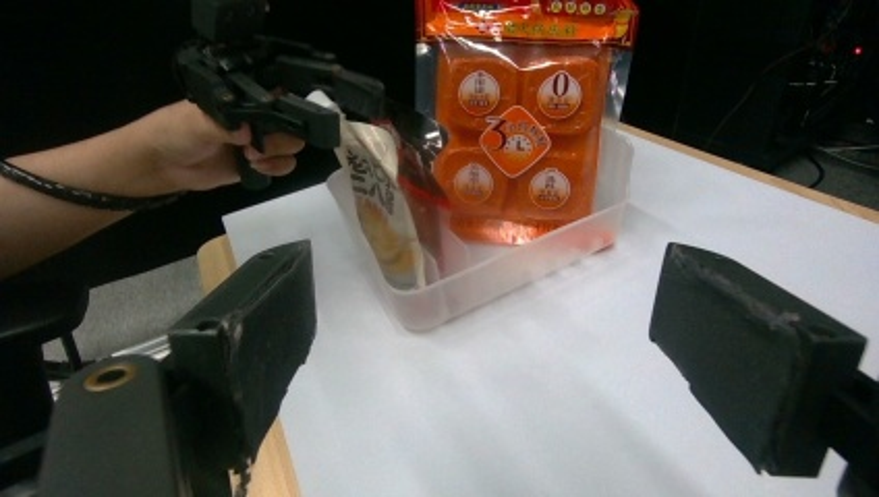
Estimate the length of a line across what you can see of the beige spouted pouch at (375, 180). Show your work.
Actual size ≈ 12.6 cm
Opposite edges: (352, 123), (420, 287)
Apparent size = sqrt((420 - 352)^2 + (287 - 123)^2) = 178 px
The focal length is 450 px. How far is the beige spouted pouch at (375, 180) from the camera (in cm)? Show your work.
Depth = focal length * actual size / apparent size = 450 * 12.6 / 178 = 31.9 cm
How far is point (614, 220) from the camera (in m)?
0.379
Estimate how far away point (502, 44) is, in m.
0.380
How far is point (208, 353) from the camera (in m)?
0.061
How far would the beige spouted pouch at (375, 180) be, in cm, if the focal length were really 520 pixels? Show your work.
Depth = focal length * actual size / apparent size = 520 * 12.6 / 178 = 36.8 cm
